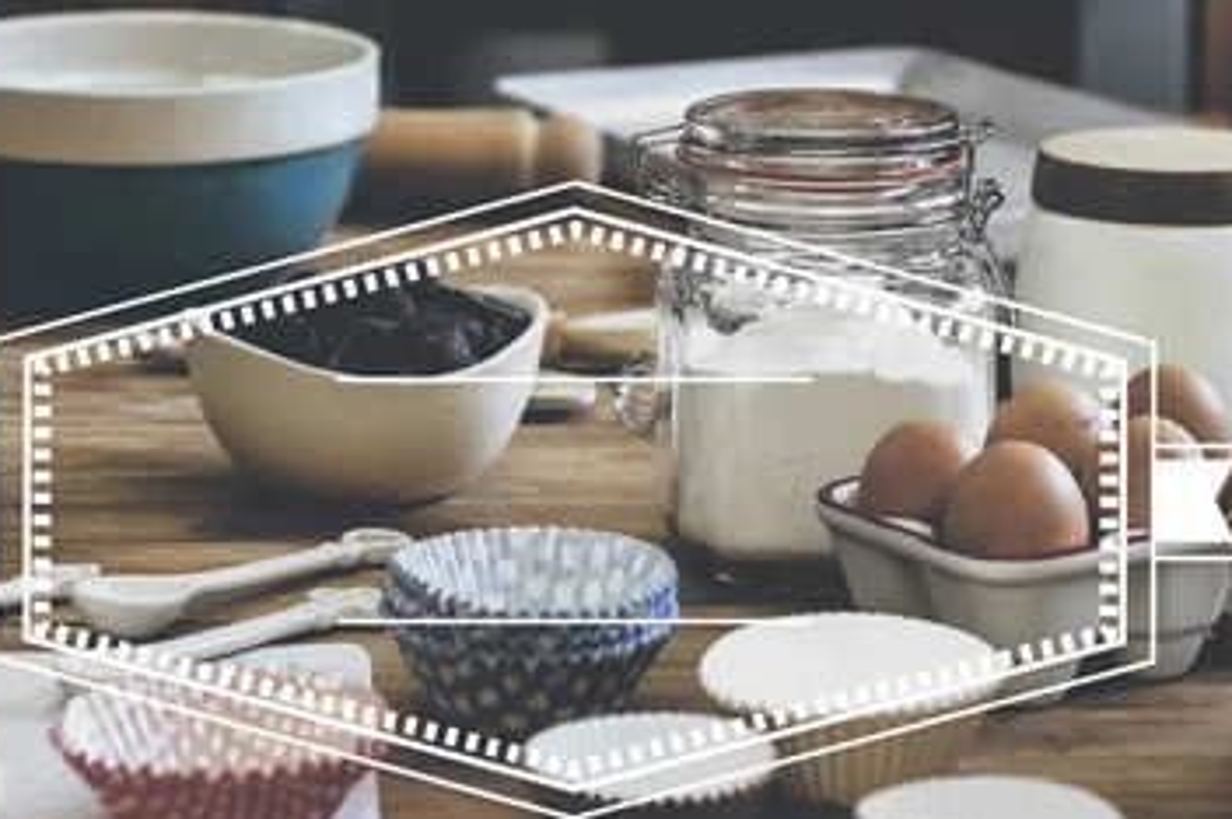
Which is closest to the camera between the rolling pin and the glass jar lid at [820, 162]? Closer: the glass jar lid
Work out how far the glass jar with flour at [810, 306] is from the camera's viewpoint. Approximately 1.38 m.
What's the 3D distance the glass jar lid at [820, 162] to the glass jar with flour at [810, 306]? Approximately 0.05 m.
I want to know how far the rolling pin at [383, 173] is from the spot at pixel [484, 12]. Roughly 0.62 m.
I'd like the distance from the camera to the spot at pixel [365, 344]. About 1.45 m from the camera.
